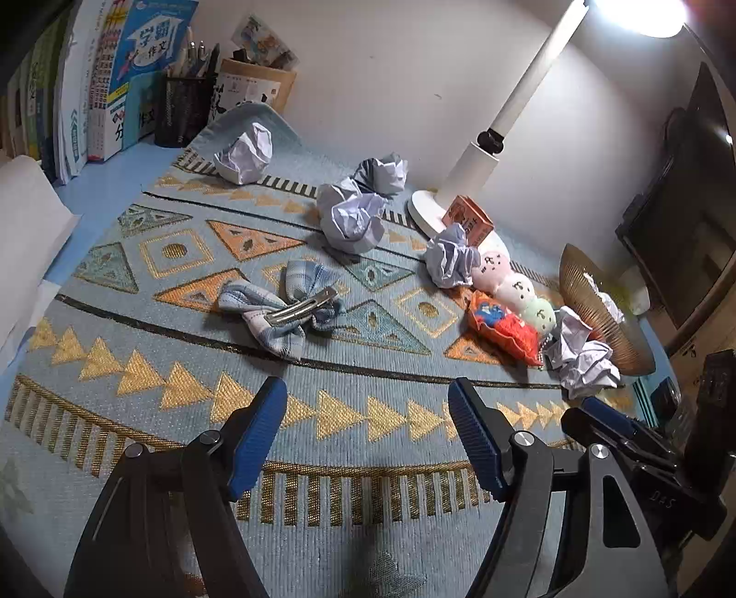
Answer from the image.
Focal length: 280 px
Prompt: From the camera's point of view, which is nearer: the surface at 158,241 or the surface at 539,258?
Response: The surface at 158,241, by the look of it.

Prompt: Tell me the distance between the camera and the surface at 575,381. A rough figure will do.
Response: 21 cm.

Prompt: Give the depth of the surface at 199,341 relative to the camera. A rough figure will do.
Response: 13 cm from the camera.

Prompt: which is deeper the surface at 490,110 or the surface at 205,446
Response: Probably the surface at 490,110.

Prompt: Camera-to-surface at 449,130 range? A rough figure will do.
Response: Maybe 34 cm.

